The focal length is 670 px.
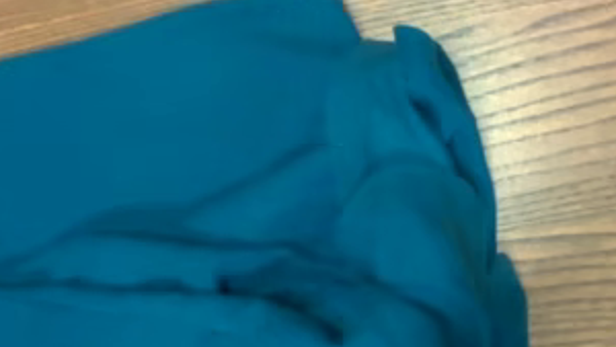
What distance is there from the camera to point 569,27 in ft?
1.211

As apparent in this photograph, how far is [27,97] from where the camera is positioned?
0.436 meters

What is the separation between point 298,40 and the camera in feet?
1.305

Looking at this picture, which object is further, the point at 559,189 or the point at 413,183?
the point at 559,189

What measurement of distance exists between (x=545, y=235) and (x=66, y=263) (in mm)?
286

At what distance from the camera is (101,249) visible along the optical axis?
40.8 cm

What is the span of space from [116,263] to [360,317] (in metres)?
0.160

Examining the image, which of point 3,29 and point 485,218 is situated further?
point 3,29

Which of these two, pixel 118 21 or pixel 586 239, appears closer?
pixel 586 239

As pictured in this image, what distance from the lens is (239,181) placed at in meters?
0.399

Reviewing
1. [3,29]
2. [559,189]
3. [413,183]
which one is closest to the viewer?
[413,183]

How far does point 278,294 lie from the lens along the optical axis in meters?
0.369

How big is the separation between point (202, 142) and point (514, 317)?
207 mm

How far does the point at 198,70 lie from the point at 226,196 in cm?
7.7

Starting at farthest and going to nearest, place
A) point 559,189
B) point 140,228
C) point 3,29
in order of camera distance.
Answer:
1. point 3,29
2. point 140,228
3. point 559,189

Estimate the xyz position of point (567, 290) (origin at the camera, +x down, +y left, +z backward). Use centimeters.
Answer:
(6.5, -14.4, -35.9)

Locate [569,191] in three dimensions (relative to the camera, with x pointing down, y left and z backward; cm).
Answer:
(1.0, -14.5, -36.3)

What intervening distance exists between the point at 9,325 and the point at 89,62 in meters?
0.169

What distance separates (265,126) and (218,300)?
10.5cm

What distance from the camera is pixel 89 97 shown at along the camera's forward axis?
0.426m

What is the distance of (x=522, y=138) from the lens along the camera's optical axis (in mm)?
370

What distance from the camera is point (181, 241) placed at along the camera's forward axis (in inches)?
15.76

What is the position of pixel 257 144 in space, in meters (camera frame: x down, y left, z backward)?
(-0.016, 0.029, -0.398)
